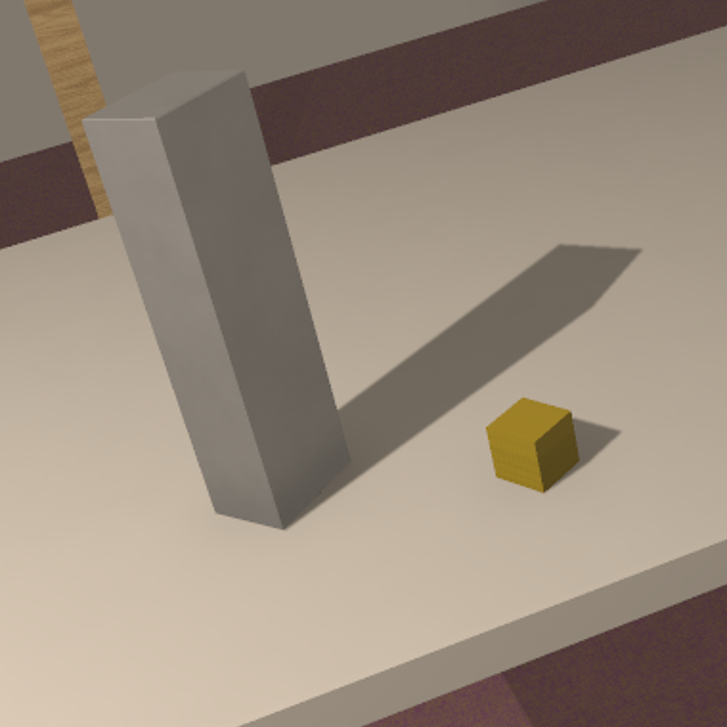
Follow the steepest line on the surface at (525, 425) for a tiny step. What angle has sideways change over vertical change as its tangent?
90 deg
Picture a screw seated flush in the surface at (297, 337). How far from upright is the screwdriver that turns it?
90 deg
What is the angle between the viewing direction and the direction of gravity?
62 deg
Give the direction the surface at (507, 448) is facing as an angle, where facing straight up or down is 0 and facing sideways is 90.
90 deg
